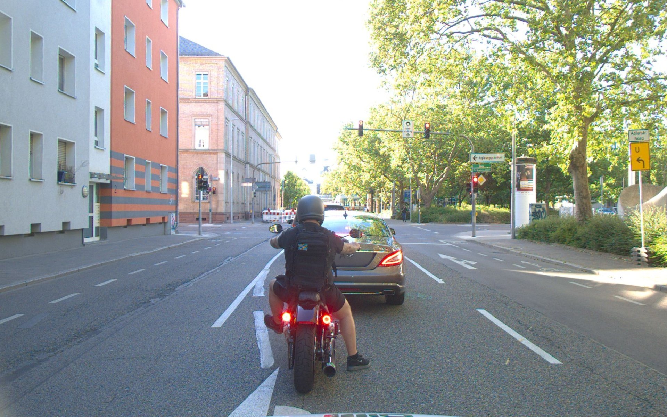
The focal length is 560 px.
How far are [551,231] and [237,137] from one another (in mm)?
39200

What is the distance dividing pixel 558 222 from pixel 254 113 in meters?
48.5

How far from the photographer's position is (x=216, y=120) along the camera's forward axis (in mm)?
48181

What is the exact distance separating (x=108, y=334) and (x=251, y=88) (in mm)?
55311

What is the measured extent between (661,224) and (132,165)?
793 inches

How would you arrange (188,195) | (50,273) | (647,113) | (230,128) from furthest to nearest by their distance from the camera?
(230,128)
(188,195)
(647,113)
(50,273)

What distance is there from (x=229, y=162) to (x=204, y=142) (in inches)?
191

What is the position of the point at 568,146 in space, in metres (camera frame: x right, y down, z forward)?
(8.84, -2.16, 21.64)

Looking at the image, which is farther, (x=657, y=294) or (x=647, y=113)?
(x=647, y=113)

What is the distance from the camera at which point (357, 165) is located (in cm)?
7649

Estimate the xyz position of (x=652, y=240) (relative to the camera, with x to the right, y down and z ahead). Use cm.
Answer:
(861, 94, 1540)

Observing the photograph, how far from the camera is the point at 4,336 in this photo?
22.4 feet

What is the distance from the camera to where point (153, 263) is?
15427 millimetres

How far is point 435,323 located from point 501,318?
3.50 ft

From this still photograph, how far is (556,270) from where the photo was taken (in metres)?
14.6

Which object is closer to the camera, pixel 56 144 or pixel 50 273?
pixel 50 273

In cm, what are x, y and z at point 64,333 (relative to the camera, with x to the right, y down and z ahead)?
(-347, 154, 707)

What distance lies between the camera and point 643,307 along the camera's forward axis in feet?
30.0

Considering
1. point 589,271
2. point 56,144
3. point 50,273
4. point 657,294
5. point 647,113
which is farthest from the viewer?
point 647,113

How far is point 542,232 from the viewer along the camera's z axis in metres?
23.4

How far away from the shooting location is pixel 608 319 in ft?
26.3

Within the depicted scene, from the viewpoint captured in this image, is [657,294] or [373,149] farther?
[373,149]

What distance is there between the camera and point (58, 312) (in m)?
8.42
